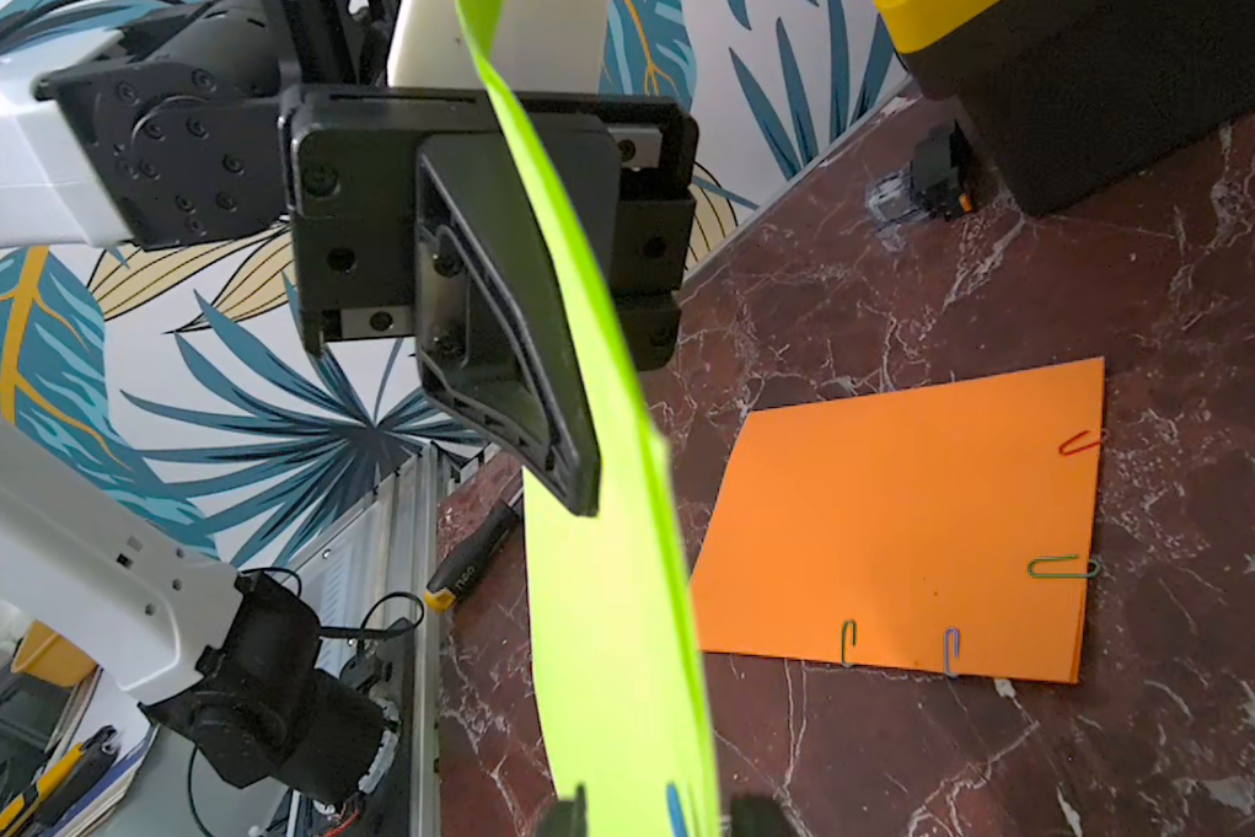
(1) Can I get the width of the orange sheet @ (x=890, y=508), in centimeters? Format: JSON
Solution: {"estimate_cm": 14.2}
